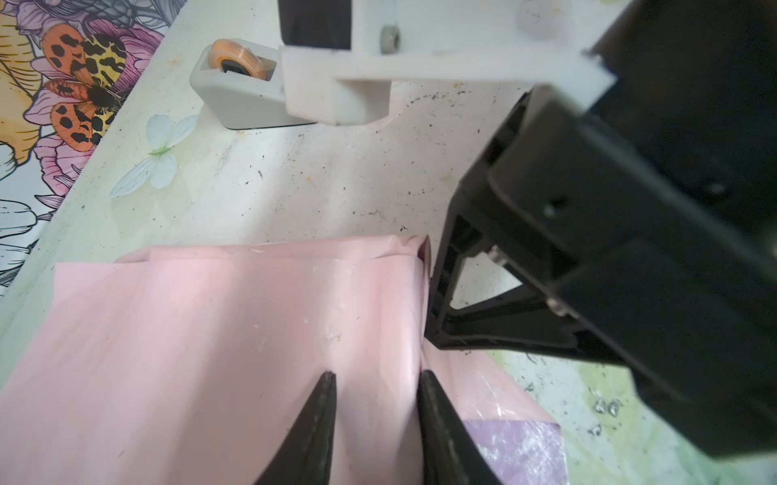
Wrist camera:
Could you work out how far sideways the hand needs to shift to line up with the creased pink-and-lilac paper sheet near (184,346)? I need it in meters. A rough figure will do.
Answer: 0.08 m left
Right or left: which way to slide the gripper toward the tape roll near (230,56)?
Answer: left
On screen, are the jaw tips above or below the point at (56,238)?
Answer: below
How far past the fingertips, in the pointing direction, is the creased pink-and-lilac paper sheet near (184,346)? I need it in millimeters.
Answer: ~22 mm
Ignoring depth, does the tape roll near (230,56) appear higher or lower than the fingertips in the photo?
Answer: higher
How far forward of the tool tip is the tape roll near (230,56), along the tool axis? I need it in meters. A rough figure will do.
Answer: ~0.21 m
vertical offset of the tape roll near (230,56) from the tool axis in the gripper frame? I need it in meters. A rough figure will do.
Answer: 0.11 m up
